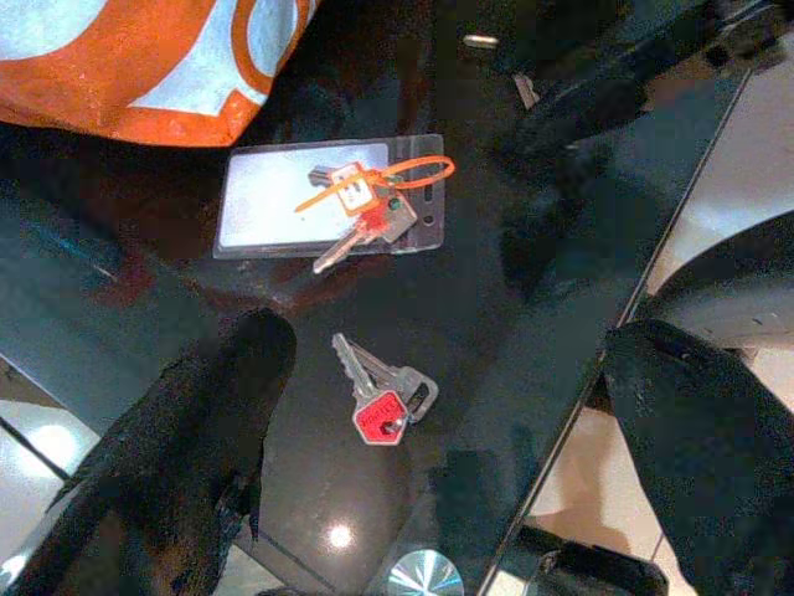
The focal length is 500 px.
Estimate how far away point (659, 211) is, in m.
0.229
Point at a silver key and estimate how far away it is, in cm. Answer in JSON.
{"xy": [417, 390], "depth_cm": 21.3}
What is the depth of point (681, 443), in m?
0.076
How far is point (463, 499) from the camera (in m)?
0.204
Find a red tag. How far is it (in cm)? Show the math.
Location: (381, 421)
Endpoints: (362, 437), (405, 408)
Size in the image = √((405 - 362)² + (437 - 408)²) = 52 px
Actual size ≈ 2.2 cm
Distance from the camera = focal length · actual size / size in the image = 500 · 2.2 / 52 = 21.2 cm
